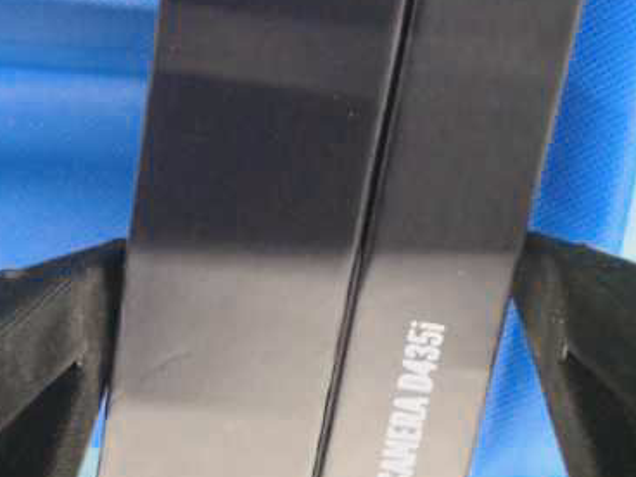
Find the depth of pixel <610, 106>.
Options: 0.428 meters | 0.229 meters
0.229 meters

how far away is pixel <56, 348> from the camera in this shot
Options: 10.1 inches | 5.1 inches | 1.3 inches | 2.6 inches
5.1 inches

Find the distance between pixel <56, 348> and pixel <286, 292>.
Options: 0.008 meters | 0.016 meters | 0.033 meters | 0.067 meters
0.033 meters

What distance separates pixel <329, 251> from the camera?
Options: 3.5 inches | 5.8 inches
5.8 inches

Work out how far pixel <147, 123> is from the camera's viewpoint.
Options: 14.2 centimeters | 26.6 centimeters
14.2 centimeters

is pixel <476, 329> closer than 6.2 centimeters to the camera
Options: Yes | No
No

